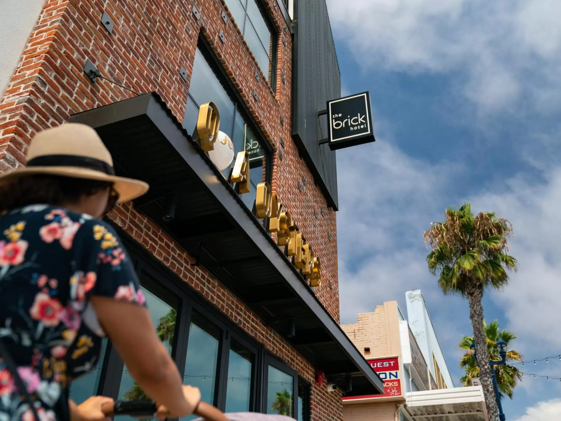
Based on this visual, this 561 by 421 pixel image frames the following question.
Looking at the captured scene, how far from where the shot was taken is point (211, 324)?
6.26 metres

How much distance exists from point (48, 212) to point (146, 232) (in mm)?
3980

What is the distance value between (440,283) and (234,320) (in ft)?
47.6

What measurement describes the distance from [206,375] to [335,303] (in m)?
6.76

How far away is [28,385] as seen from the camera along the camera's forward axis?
45.4 inches

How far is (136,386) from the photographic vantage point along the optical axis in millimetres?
4643

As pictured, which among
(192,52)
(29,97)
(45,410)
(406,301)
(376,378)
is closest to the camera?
(45,410)

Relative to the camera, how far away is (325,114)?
1380cm

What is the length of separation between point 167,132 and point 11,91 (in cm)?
135

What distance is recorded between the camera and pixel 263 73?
1057 centimetres

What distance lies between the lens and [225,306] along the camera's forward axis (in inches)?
260

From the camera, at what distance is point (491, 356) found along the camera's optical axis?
28.1 meters

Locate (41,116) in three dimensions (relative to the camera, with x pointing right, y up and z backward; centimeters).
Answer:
(-201, 79, -412)

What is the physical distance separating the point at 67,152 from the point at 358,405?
1840 cm

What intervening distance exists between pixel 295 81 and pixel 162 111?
8.31 m

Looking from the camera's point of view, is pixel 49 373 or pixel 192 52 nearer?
pixel 49 373

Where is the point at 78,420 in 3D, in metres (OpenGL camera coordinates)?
(-0.63, -0.65, -1.53)

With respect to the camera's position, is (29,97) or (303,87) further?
(303,87)

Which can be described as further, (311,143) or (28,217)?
(311,143)

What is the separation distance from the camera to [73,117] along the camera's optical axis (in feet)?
14.2

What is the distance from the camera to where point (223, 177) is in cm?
497

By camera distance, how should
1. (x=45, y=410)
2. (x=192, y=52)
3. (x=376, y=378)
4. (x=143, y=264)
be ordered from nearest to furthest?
(x=45, y=410)
(x=143, y=264)
(x=192, y=52)
(x=376, y=378)

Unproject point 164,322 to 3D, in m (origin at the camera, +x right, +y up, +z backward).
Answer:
(-1.25, -1.21, -5.26)
